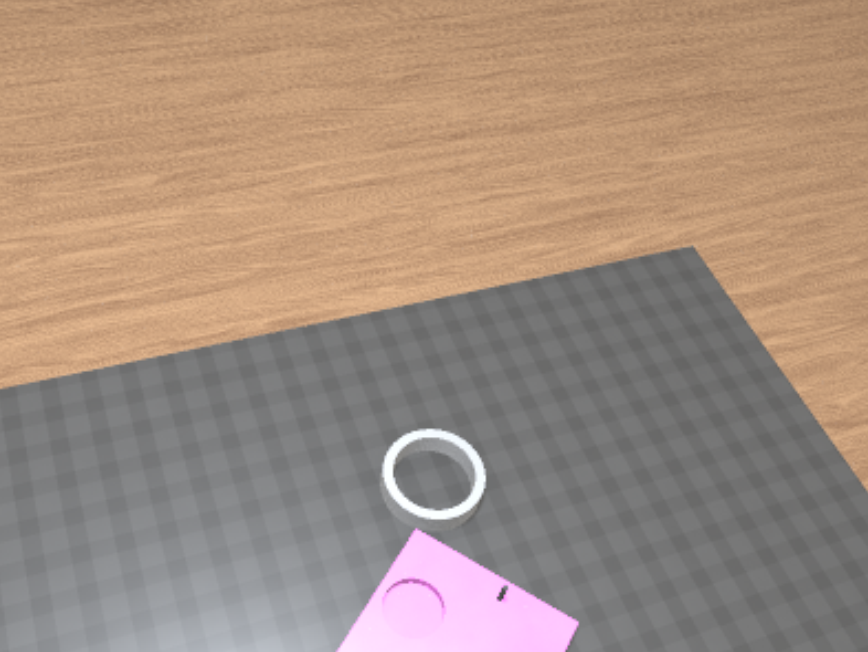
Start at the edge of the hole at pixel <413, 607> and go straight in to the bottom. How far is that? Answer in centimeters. 1 centimetre
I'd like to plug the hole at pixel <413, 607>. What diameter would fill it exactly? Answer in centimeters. 5 centimetres
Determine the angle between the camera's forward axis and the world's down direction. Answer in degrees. 40 degrees
